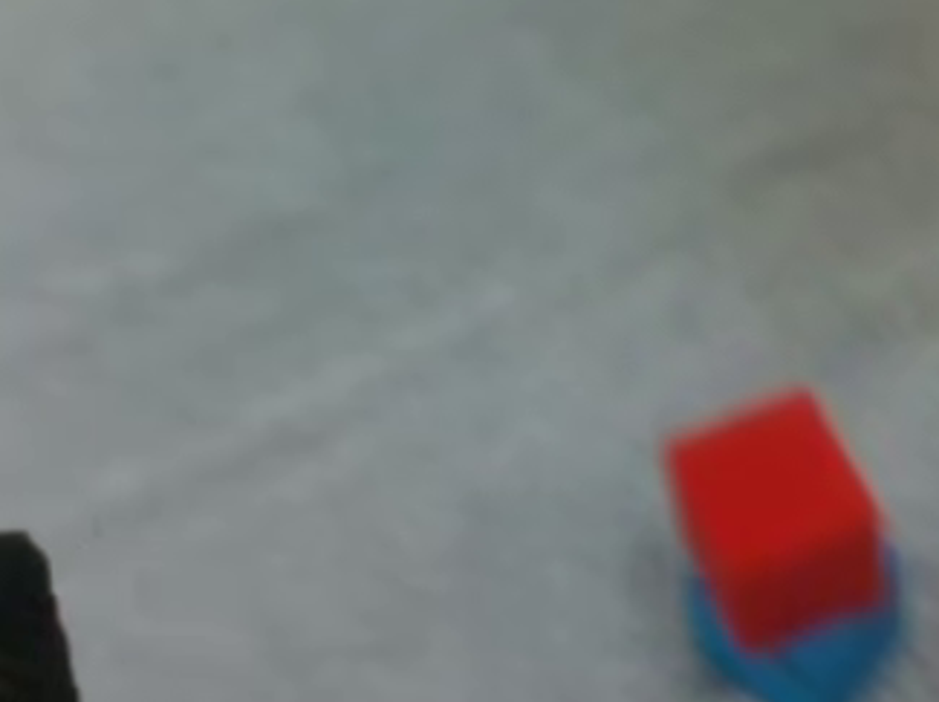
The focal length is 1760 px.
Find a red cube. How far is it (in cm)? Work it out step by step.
Pixel: (772, 515)
Edge pixels: (736, 418), (822, 623)
Apparent size = √((822 − 736)² + (623 − 418)²) = 222 px
Real size ≈ 5.0 cm
Depth = focal length × real size ÷ apparent size = 1760 × 5.0 ÷ 222 = 39.6 cm
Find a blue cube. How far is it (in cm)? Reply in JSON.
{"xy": [807, 657], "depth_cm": 40.3}
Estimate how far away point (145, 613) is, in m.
0.456
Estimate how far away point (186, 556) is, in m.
0.466
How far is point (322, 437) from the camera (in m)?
0.486
